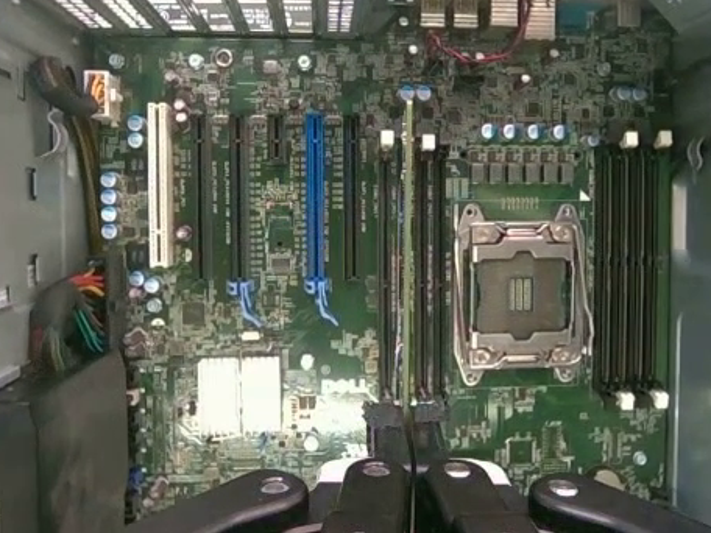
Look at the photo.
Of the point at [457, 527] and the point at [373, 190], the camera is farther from the point at [373, 190].
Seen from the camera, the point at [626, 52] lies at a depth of 13.5in.
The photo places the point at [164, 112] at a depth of 12.5in.
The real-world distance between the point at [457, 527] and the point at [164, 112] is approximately 11.1in.
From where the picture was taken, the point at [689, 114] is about 13.0in away.
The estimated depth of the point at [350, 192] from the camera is 13.4in.
